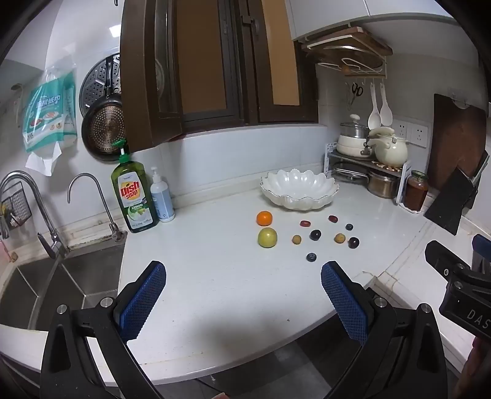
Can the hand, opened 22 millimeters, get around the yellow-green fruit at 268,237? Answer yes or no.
no
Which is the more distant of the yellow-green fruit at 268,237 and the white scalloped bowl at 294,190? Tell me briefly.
Probably the white scalloped bowl.
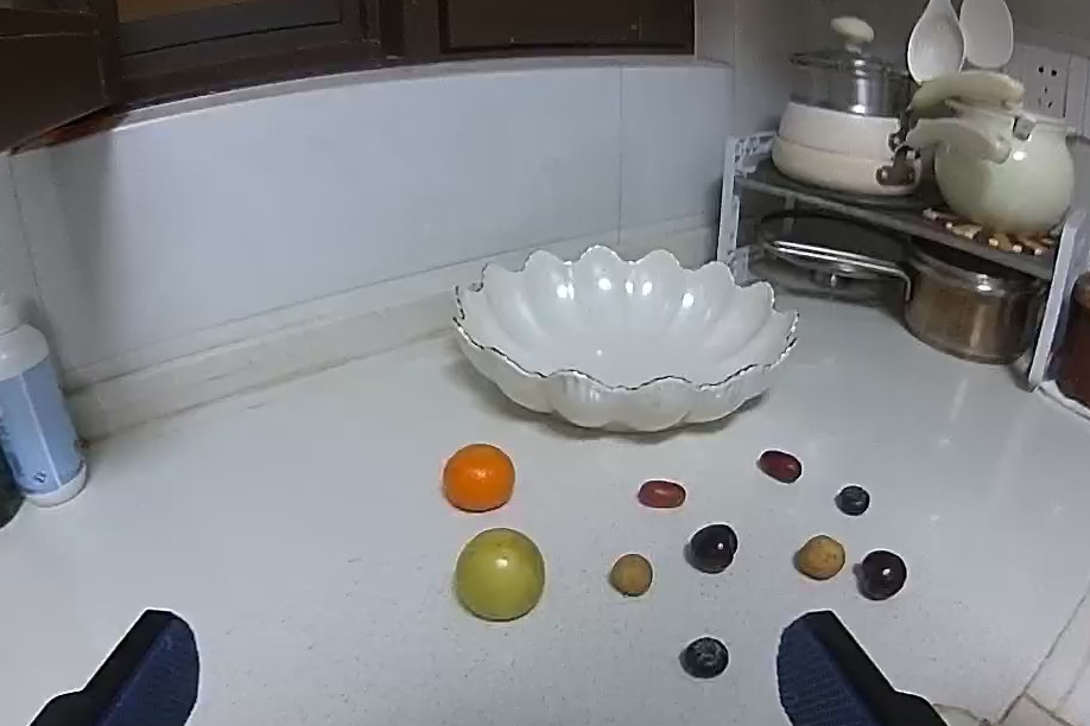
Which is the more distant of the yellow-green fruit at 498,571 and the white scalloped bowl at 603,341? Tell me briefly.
Probably the white scalloped bowl.
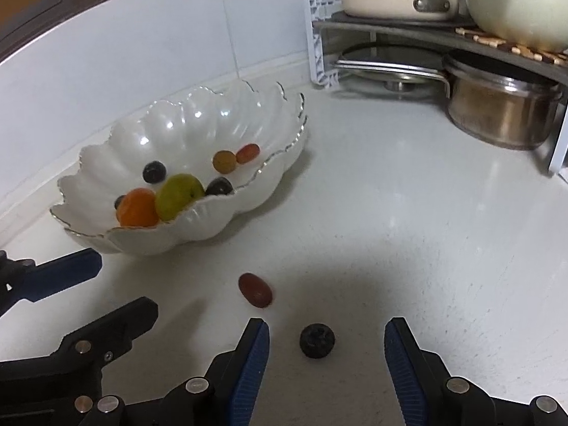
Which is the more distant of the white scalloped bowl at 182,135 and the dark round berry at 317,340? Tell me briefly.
Probably the white scalloped bowl.
